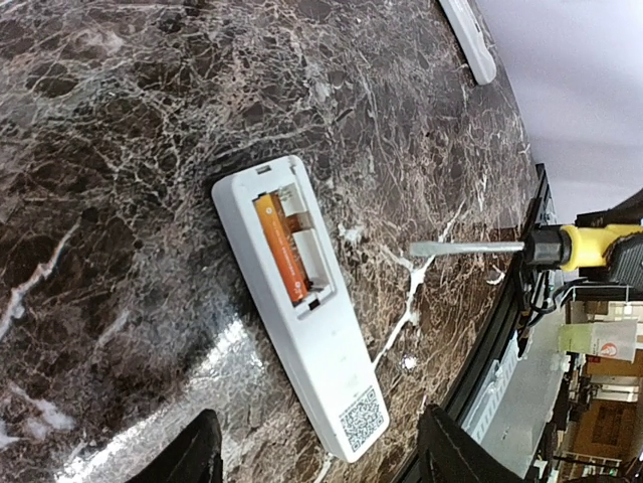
Input: Identify whichever of the spot at (x=563, y=121) and the spot at (x=373, y=266) lies farther from the camera. Reply in plain English.
Output: It would be the spot at (x=563, y=121).
Input: Which of the spot at (x=565, y=82) and the spot at (x=425, y=169) is at the greater distance from the camera? Reply in plain English.
Output: The spot at (x=565, y=82), I'd say.
Input: From where the camera stands, is the spot at (x=290, y=393) or the spot at (x=61, y=101) closer? Reply in plain English.
Output: The spot at (x=61, y=101), by the look of it.
Input: camera to the spot at (x=24, y=282) distance pls
No need to be exact. Reply in plain English.
Output: 9 cm from the camera.
Input: What's the length of the vector from the spot at (x=563, y=121) to the spot at (x=24, y=282)? No need to be exact. Reply in plain English.
Output: It's about 67 cm.
Input: Give me the direct distance from the spot at (x=565, y=82) to the spot at (x=61, y=101). No need to be exact. Reply in plain English.
Output: Approximately 63 cm.
